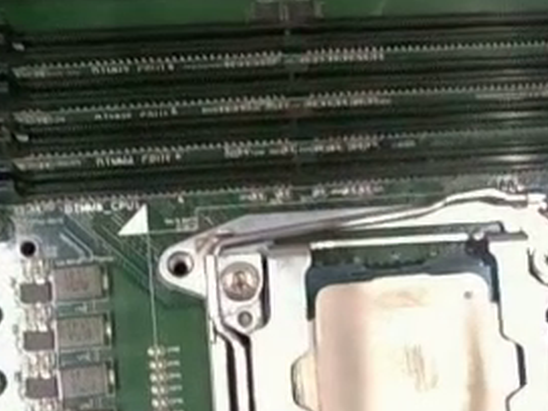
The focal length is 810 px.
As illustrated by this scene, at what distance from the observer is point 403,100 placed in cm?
18.5

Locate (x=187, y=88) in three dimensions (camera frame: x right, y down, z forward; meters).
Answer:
(-0.019, -0.025, 0.179)

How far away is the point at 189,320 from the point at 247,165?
36 mm

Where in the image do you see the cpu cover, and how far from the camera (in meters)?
(247, 379), 0.169 meters

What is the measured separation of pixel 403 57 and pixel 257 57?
0.109ft

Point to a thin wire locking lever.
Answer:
(447,203)

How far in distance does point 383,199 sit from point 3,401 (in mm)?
93

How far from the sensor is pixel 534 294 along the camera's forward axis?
0.575ft

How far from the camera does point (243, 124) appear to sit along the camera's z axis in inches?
7.03

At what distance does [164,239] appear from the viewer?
0.176 meters

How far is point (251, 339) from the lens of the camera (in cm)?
17.0

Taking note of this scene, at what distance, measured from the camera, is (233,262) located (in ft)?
0.561

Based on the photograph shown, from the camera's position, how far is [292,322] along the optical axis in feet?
0.555

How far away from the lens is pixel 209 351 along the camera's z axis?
6.82 inches

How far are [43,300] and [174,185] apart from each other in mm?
37

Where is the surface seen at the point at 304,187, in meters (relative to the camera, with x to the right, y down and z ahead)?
(0.007, -0.004, 0.180)
